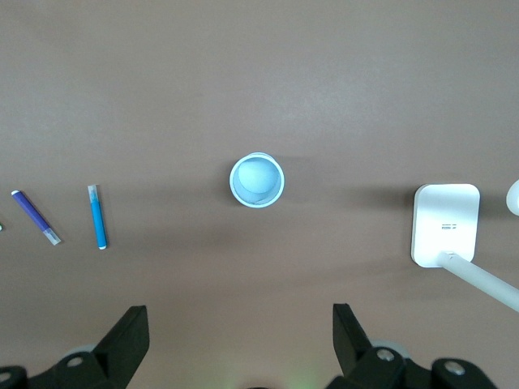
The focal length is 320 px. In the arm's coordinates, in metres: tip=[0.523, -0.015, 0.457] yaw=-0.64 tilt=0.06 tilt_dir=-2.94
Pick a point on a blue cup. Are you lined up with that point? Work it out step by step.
Blue cup: at (257, 181)
Going straight down, the gripper lands at: (263, 188)
Offset right in the picture ≈ -0.012 m
Offset up in the picture ≈ 0.015 m
Picture right, in the arm's axes = (cos(yaw), sin(yaw)) = (cos(-0.64), sin(-0.64)) = (0.802, -0.597)
Picture up, in the arm's axes = (-sin(yaw), cos(yaw)) = (0.597, 0.802)
Move = offset right · picture right + offset up · picture up = -0.012 · (0.802, -0.597) + 0.015 · (0.597, 0.802) = (-0.001, 0.019) m
Target = tip + move = (0.523, -0.015) + (-0.001, 0.019) = (0.522, 0.004) m
Distance to move = √((-0.001)² + 0.019²) = 0.019 m
Lined up (within 0.02 m)? 0.019 < 0.02, so yes
